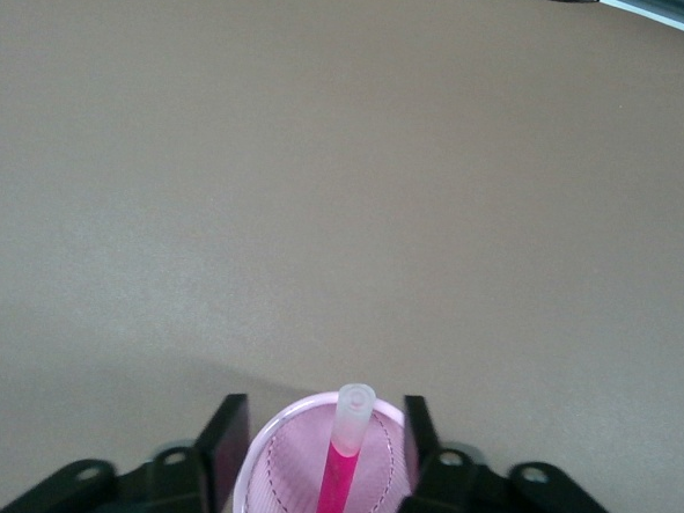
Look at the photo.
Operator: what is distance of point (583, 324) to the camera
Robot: I'd say 0.314 m.
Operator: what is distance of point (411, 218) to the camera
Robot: I'd say 0.326 m.
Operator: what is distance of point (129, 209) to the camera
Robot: I'd say 0.313 m.
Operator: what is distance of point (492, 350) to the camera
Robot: I'd say 0.305 m.
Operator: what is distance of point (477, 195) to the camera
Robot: I'd say 0.335 m.
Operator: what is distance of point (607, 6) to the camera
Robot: I'd say 0.394 m.
